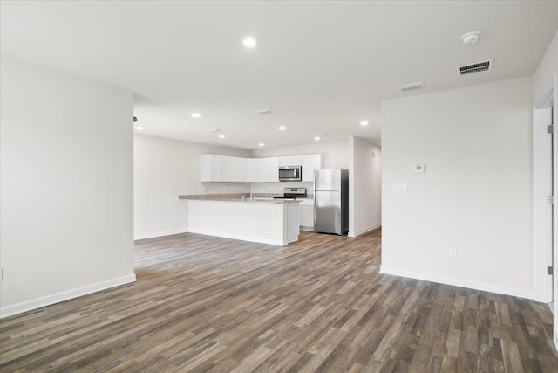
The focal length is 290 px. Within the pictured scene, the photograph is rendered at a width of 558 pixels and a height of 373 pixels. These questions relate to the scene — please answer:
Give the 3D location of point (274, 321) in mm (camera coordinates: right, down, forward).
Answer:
(-43, 1218, 2619)

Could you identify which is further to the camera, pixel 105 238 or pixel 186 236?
pixel 186 236

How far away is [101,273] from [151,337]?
4.97 feet

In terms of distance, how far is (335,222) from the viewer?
7.18 m

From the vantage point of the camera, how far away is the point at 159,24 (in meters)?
2.19

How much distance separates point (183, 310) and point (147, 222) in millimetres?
4483

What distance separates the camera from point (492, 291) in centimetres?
336

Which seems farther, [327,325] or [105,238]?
[105,238]

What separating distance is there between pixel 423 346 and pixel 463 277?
174 centimetres

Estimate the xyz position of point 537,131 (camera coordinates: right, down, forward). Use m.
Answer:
(2.74, -0.58, 3.07)

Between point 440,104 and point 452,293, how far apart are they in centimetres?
229

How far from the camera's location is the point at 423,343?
2.26 m

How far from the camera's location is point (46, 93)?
3.00 meters

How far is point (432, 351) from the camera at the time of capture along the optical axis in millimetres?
2156

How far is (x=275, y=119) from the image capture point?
525 centimetres

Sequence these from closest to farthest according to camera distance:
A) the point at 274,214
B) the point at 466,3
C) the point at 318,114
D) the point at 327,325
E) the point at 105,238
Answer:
the point at 466,3, the point at 327,325, the point at 105,238, the point at 318,114, the point at 274,214

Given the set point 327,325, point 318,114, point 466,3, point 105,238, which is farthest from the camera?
point 318,114

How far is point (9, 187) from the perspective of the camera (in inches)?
109

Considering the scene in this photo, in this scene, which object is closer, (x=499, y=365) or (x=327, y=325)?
(x=499, y=365)

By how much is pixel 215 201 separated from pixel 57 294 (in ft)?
13.5

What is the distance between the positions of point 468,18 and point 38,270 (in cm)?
442

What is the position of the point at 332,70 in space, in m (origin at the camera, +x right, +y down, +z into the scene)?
(0.56, -1.22, 3.05)

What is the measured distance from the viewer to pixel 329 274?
4.00 metres
